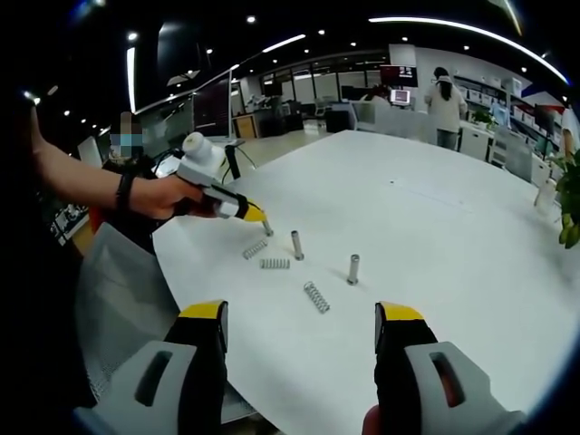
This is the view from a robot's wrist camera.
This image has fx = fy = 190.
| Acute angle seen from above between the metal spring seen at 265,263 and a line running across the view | 6° |
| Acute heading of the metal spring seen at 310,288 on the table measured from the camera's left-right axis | 63° |
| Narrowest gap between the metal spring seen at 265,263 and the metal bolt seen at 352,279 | 10.1 centimeters |
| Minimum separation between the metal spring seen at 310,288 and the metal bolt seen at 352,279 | 4.8 centimeters |
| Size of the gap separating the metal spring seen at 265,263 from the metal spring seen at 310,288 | 5.4 centimeters |
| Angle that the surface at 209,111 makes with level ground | 78° |
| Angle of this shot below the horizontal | 35° |
